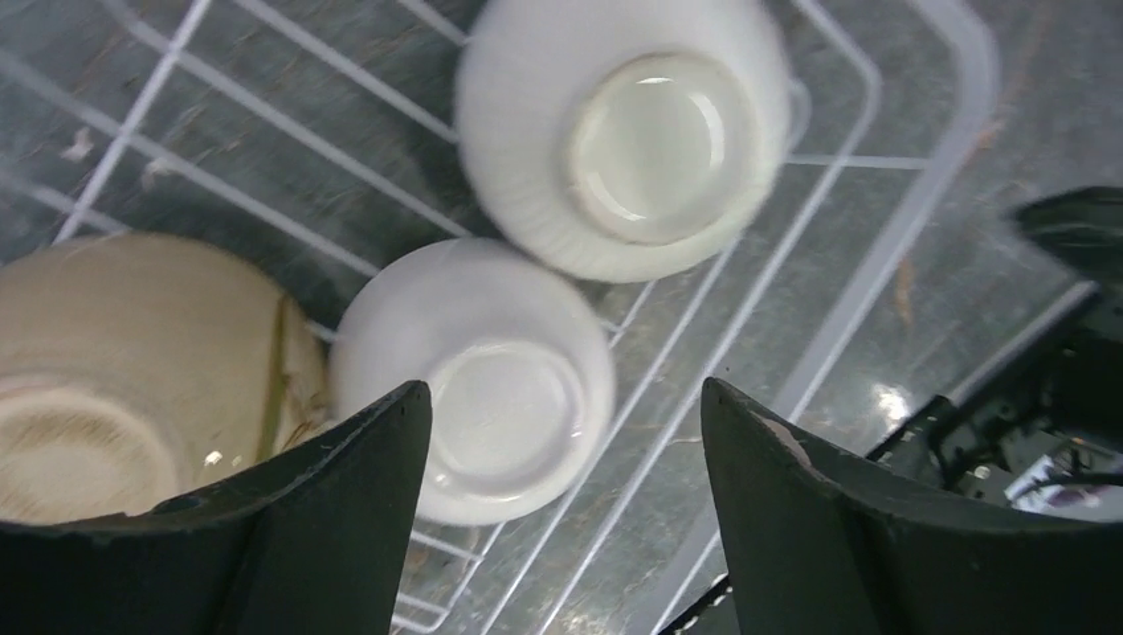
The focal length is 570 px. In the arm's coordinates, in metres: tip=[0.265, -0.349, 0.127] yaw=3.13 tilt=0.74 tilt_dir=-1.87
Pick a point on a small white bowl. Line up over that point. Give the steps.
Small white bowl: pixel (465, 320)
Where the gripper would land: (534, 355)
Offset right in the picture: about -0.021 m
Offset up in the picture: about 0.012 m
Picture right, in the arm's axes = (cos(yaw), sin(yaw)) = (cos(3.13), sin(3.13)) = (-1.000, 0.012)
Picture up, in the arm's axes = (-sin(yaw), cos(yaw)) = (-0.012, -1.000)
Move = offset right * picture right + offset up * picture up = -0.021 * (-1.000, 0.012) + 0.012 * (-0.012, -1.000) = (0.021, -0.012) m
Goal = tip + move = (0.265, -0.349) + (0.021, -0.012) = (0.286, -0.361) m
Length of the move = sqrt(0.021^2 + (-0.012)^2) = 0.024 m
Lined up to begin with (within 0.02 m)? 0.024 >= 0.02, so no
